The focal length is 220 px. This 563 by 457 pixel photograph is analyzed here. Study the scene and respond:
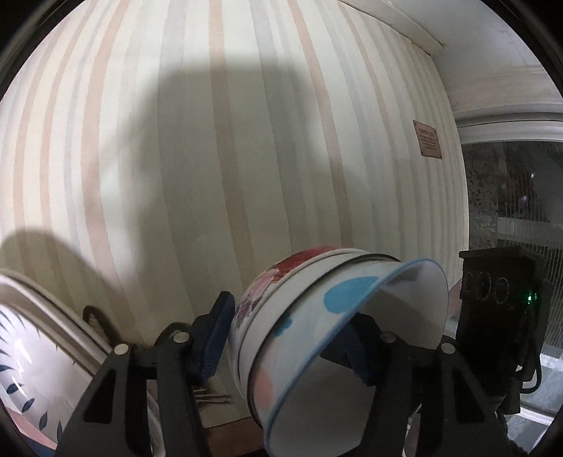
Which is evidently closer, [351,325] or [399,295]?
[351,325]

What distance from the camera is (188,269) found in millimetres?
125

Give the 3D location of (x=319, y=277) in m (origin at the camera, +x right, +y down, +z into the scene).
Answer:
(0.015, 0.015, 0.086)

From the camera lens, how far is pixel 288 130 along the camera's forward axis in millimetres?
143

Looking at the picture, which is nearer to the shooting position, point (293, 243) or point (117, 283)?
point (117, 283)

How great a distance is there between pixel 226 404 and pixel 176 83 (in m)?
0.256

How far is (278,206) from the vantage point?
146mm

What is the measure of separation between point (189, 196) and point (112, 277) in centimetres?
7.4

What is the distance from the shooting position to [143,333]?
0.114 m

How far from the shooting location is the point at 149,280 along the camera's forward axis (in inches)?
4.51

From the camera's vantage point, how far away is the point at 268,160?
0.457 feet

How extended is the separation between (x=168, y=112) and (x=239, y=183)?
0.070m

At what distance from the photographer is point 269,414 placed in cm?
5.2

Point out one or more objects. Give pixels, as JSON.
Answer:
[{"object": "leaf-patterned plate", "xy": [39, 355]}]

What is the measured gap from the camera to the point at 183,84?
10.7cm

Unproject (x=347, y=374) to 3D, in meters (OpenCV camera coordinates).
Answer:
(0.045, 0.094, 0.123)

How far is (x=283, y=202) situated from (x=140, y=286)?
111 millimetres

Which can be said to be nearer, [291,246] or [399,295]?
[399,295]
